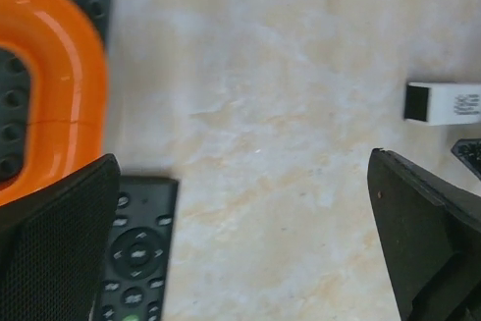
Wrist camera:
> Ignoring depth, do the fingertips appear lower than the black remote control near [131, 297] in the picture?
no
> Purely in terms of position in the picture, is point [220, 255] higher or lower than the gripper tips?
lower
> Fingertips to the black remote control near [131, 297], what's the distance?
5.3in
